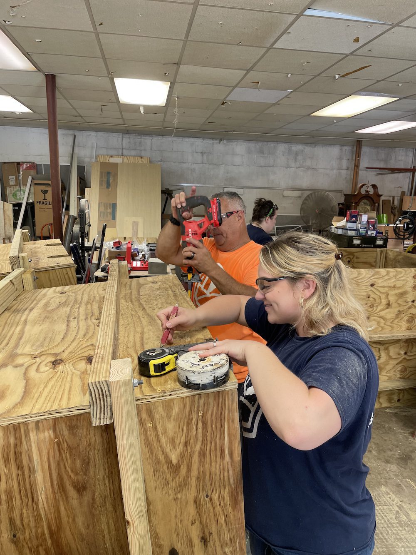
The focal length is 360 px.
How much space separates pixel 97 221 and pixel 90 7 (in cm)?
458

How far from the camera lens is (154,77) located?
419 centimetres

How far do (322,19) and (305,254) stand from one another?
2.74m

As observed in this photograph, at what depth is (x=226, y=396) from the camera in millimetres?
739

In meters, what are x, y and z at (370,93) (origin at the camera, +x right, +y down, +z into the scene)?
(2.10, -2.39, 4.65)

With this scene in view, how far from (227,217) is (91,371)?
1.43 m

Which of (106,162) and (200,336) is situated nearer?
(200,336)

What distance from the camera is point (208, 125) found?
671 cm

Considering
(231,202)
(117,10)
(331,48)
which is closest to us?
(231,202)

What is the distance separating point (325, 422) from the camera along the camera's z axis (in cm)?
70

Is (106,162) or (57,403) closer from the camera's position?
(57,403)

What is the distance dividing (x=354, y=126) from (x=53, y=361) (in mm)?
7132

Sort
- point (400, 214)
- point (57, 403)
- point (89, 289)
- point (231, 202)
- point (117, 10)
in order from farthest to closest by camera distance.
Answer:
point (400, 214)
point (117, 10)
point (231, 202)
point (89, 289)
point (57, 403)

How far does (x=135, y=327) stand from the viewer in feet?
3.35

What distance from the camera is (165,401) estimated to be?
70 centimetres

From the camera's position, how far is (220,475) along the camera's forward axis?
76 cm

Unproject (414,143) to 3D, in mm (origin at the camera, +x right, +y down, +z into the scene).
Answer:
(4776, -3094, 8328)

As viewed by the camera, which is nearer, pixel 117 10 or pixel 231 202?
pixel 231 202

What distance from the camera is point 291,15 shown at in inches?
108

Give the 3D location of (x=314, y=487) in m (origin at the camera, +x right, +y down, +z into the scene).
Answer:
(0.26, 0.52, 0.89)

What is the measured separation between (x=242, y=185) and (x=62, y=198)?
3927 mm

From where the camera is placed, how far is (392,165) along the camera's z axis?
29.5ft

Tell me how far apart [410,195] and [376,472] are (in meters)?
8.66
